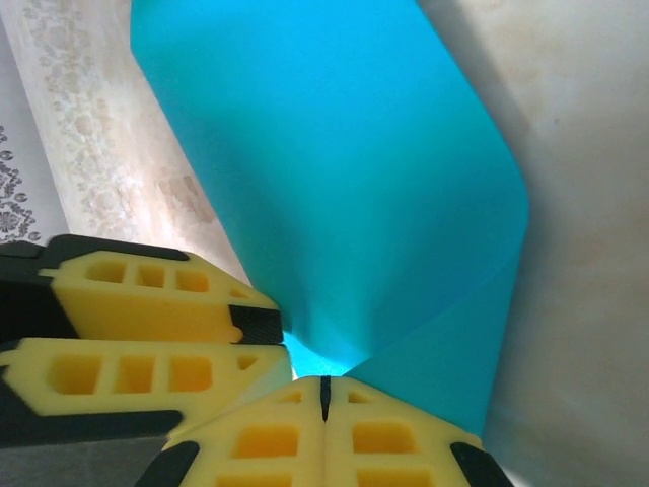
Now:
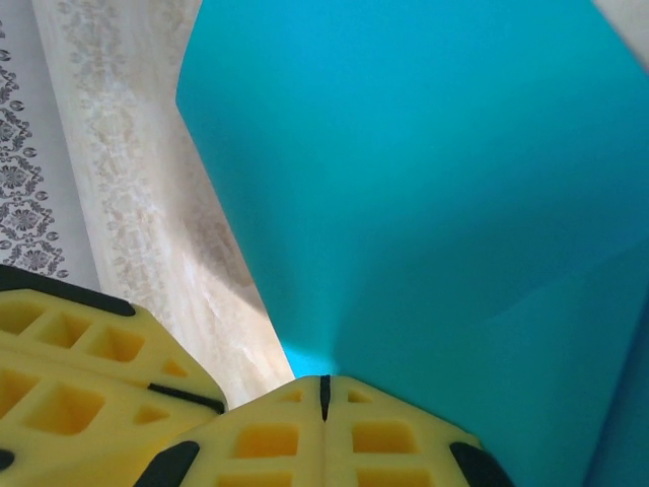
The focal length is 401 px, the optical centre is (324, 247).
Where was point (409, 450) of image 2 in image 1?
on the gripper
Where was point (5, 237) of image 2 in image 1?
out of view
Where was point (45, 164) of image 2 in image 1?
[22, 167]
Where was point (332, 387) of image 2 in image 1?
on the gripper
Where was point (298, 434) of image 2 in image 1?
on the gripper
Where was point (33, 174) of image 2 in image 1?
[11, 176]
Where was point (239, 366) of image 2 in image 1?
hidden
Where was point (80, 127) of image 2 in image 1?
[55, 126]
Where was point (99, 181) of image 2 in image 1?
[78, 174]
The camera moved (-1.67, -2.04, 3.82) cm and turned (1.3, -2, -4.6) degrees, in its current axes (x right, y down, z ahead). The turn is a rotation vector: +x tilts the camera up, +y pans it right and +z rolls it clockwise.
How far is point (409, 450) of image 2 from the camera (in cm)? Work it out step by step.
Same point in image 1: it moves with the camera, so can't triangulate
Depth by eye: about 6.8 cm
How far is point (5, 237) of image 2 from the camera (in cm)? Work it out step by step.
Same point in image 1: out of view, so can't triangulate
Depth by eye: about 53.8 cm
